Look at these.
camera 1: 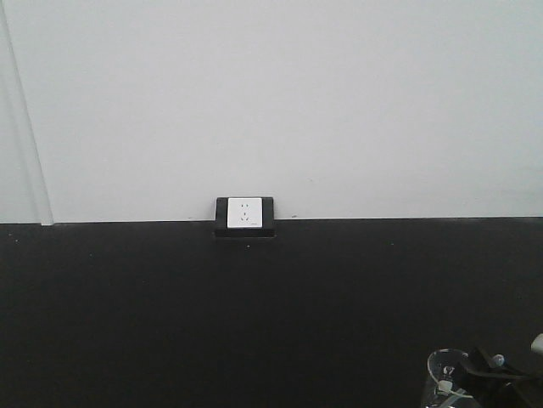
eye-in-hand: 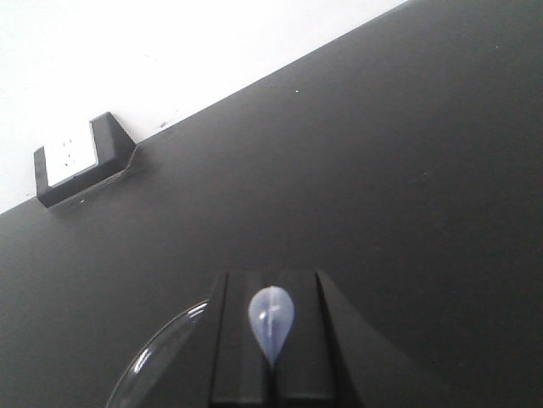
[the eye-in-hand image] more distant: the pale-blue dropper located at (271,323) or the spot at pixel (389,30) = spot at pixel (389,30)
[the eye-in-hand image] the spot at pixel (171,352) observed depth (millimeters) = 233
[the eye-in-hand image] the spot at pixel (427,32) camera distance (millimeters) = 495
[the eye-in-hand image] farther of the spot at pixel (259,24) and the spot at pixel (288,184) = spot at pixel (259,24)
